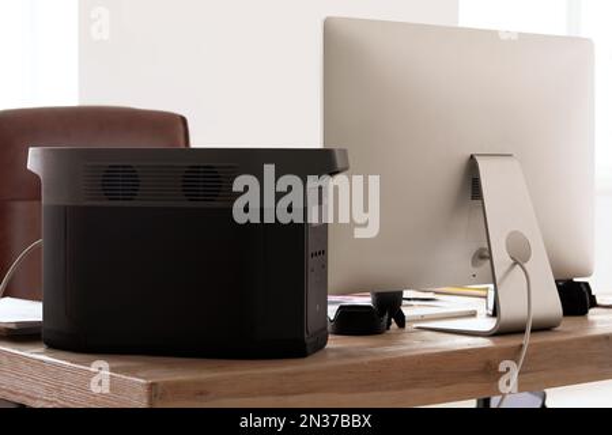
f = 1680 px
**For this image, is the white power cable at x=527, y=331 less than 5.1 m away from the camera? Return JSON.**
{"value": true}

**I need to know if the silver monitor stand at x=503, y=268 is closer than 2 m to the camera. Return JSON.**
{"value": false}

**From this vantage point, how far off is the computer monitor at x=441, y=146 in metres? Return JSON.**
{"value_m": 2.63}

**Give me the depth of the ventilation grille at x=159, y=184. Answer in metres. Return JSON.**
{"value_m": 2.30}

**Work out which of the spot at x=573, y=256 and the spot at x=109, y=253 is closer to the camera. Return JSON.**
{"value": "spot at x=109, y=253"}

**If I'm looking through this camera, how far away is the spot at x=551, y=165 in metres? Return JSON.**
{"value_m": 2.78}

